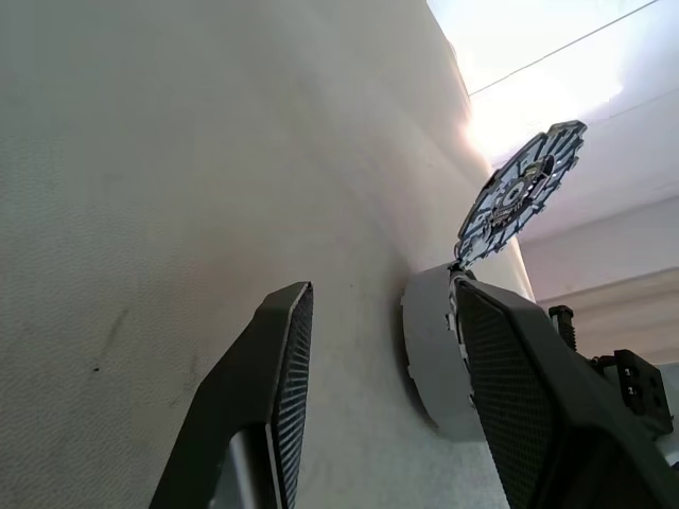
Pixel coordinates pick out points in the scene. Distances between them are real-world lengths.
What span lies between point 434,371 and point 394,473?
4.6cm

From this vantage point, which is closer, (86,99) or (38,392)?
(38,392)

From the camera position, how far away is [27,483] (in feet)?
0.243

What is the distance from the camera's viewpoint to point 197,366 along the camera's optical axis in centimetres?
10.9

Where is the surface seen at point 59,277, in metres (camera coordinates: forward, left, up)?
(0.089, 0.059, -0.004)

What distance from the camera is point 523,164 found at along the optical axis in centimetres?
20.4

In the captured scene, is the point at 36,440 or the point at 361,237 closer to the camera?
the point at 36,440

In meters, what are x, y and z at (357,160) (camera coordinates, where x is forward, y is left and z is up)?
(0.237, -0.012, 0.056)

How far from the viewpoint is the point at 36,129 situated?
94 mm

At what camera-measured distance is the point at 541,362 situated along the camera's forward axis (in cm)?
6.5

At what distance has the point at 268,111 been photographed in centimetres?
17.7

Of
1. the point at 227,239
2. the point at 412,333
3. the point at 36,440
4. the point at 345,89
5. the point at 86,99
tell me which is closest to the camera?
the point at 36,440

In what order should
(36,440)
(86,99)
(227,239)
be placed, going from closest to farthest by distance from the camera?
(36,440), (86,99), (227,239)

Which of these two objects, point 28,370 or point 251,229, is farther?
point 251,229

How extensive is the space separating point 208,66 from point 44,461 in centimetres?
13.2

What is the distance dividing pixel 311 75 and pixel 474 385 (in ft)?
0.609

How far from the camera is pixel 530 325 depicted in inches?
2.85

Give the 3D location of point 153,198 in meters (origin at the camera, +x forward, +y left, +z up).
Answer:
(0.114, 0.050, 0.017)

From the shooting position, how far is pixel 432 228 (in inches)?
12.16

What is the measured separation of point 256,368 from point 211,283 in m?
0.056

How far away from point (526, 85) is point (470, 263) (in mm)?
1050

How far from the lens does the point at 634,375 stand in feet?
0.703

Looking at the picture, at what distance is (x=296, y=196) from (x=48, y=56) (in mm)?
94
